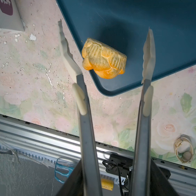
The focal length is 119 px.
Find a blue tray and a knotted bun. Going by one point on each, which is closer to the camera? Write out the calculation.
Blue tray: pixel (143, 13), depth ≈ 23.4 cm
Knotted bun: pixel (103, 60), depth ≈ 19.3 cm
Compare the depths: 19.3 < 23.4
Closer: knotted bun
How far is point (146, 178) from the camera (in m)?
0.07
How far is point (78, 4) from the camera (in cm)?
23.7
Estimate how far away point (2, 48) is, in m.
0.28
